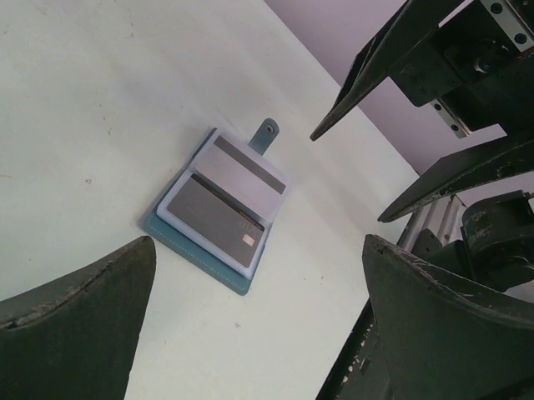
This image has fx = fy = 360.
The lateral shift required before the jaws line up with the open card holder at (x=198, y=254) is 5.0 centimeters left.
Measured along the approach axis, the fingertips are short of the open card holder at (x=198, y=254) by 7.1 centimeters.
